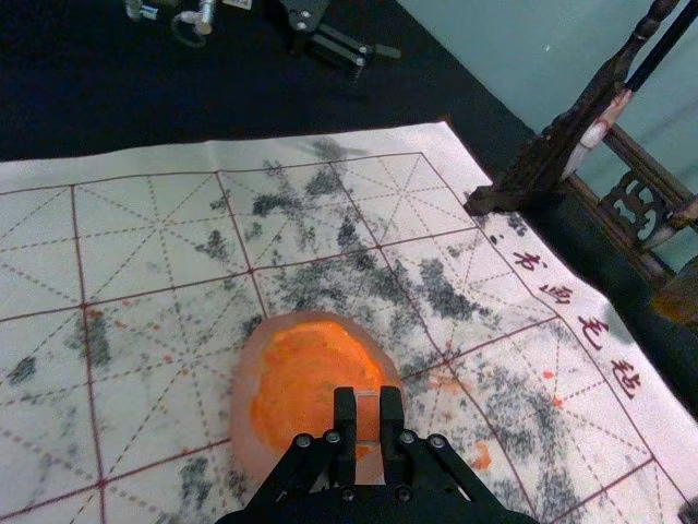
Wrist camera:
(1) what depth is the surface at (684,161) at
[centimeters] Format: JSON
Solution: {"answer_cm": 36.3}
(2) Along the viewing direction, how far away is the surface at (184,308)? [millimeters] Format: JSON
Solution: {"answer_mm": 258}
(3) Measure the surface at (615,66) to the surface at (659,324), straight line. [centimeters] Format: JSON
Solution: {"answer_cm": 19.5}
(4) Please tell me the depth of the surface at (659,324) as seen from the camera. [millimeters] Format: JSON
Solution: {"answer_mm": 328}
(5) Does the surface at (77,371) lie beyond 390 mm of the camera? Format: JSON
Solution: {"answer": false}
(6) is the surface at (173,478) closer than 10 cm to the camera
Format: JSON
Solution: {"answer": false}
